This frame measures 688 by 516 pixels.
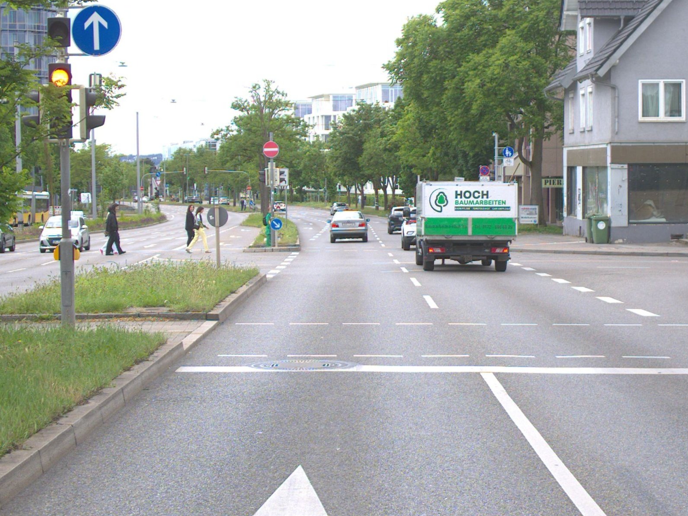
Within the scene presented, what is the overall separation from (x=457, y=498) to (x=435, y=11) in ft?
209

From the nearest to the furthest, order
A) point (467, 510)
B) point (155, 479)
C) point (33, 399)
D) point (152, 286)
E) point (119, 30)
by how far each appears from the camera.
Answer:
point (467, 510) → point (155, 479) → point (33, 399) → point (119, 30) → point (152, 286)

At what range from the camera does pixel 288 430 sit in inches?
411

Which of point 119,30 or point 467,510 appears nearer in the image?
point 467,510

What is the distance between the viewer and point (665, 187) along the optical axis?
63799 millimetres

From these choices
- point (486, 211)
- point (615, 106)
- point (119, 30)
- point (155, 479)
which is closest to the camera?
point (155, 479)

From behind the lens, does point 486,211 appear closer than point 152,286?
No

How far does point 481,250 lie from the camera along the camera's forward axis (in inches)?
1346

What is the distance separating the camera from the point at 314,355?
1569 centimetres

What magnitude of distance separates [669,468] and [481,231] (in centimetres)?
2462

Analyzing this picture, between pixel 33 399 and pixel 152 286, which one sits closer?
pixel 33 399

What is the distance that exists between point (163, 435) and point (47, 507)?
2544 millimetres

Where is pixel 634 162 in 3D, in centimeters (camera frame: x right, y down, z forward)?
(1039, -339, 5291)

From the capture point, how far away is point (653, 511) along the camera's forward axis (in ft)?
25.6

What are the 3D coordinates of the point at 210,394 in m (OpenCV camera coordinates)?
(-1.12, 1.14, 12.51)

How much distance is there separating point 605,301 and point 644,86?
1174 inches

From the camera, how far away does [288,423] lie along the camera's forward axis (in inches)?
426

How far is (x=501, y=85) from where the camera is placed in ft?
222

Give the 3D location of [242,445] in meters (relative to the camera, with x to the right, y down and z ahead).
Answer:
(-0.68, 1.25, 9.97)

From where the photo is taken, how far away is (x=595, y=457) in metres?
9.45

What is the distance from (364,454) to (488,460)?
79 centimetres

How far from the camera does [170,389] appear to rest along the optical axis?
12.7 m

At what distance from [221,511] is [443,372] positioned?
6503mm
